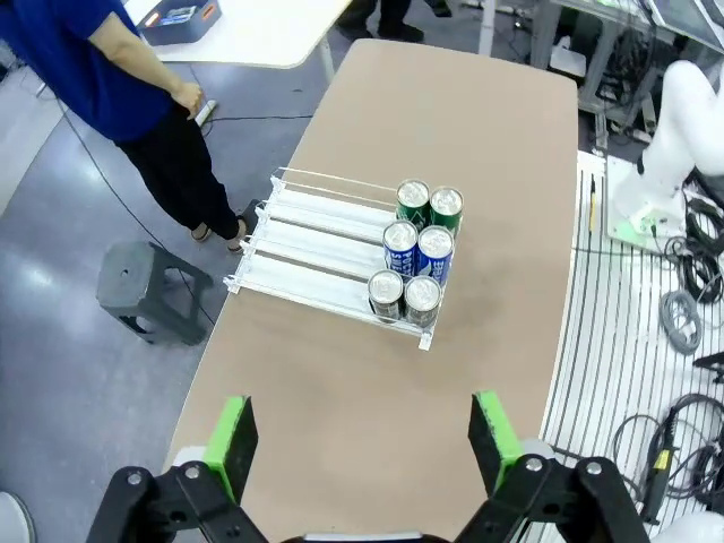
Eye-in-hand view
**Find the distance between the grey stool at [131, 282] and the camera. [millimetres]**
Approximately 1321 millimetres

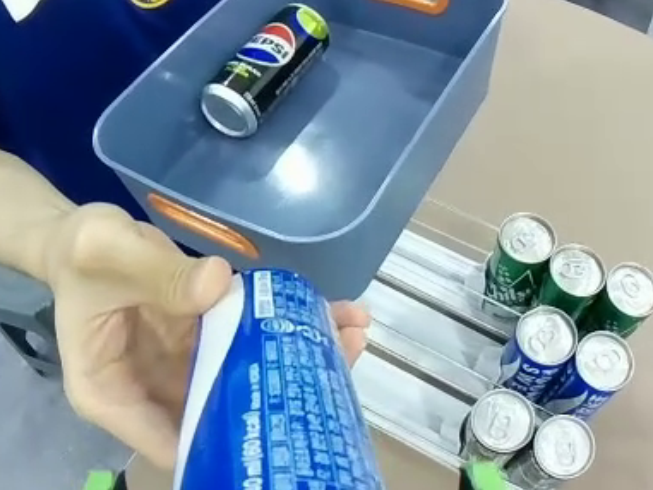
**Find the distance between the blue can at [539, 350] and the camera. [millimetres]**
Approximately 470 millimetres

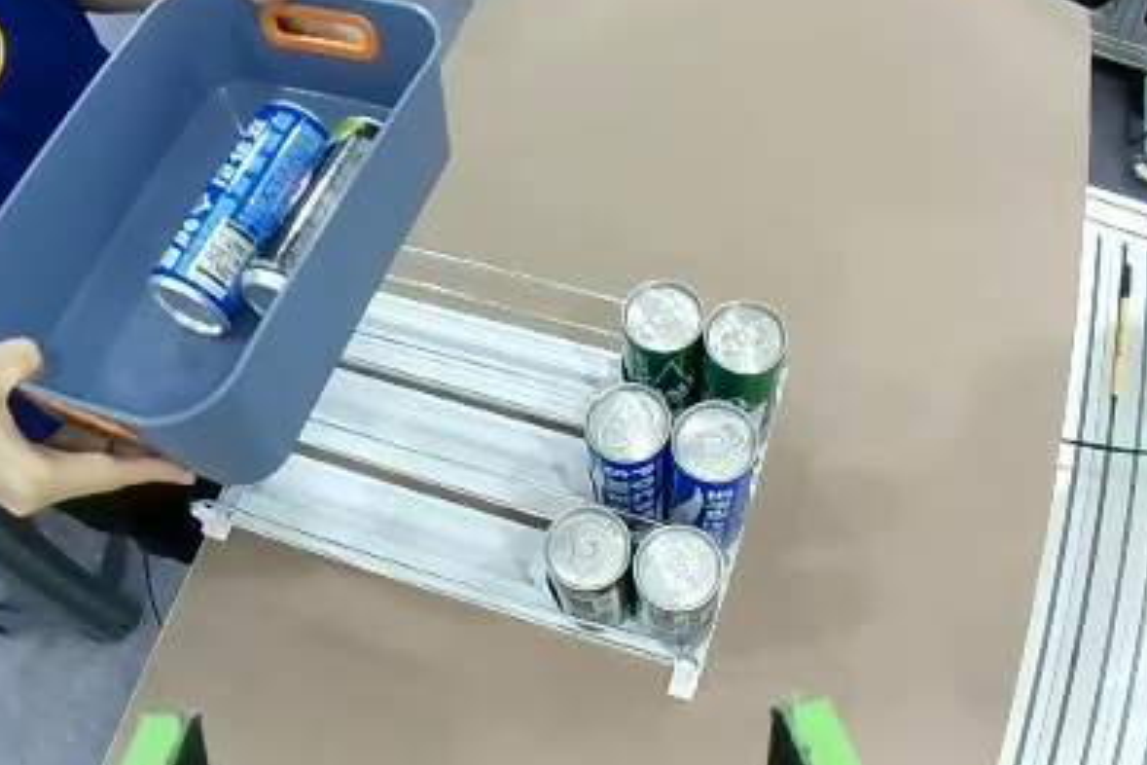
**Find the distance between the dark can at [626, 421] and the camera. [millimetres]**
Approximately 617 millimetres

